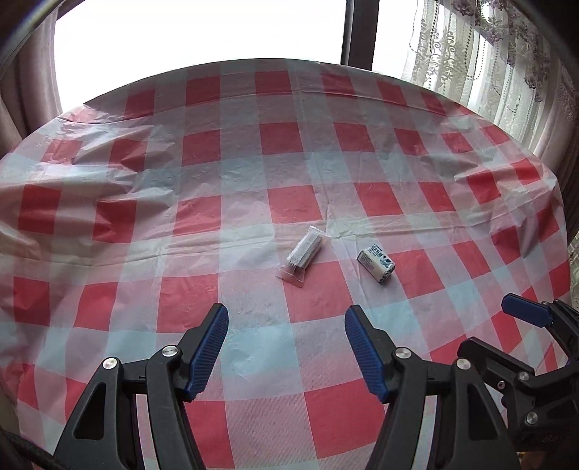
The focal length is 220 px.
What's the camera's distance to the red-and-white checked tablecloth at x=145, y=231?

Around 22.6 centimetres.

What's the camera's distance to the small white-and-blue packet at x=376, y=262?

Around 19.5 centimetres.

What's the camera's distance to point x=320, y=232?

Around 23.2 centimetres.

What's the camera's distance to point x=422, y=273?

Around 20.5 centimetres.

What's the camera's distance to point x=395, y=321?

Around 17.2 centimetres.

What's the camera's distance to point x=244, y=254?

Around 21.2 centimetres.

